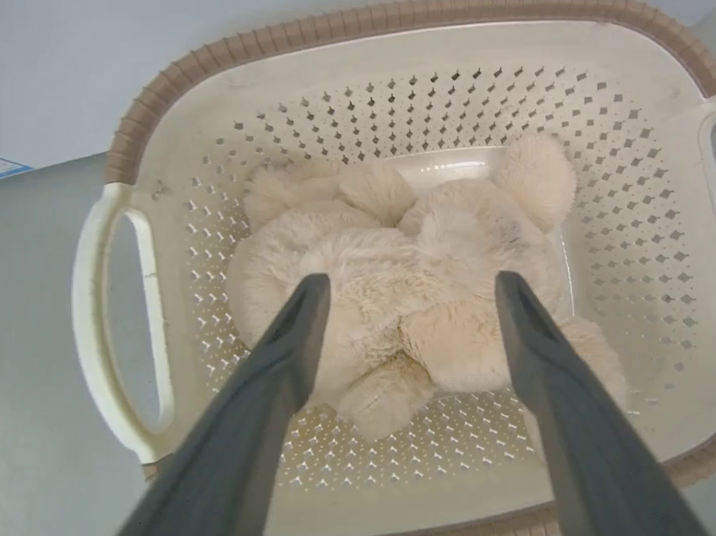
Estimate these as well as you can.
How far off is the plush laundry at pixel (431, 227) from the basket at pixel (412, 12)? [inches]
4.3 inches
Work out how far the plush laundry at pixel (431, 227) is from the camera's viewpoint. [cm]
18.8 centimeters
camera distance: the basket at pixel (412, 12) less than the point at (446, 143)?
Yes
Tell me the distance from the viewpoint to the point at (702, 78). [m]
0.174 meters
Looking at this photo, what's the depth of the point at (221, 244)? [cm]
27.3 centimeters
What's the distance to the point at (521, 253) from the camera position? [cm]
22.6 centimeters
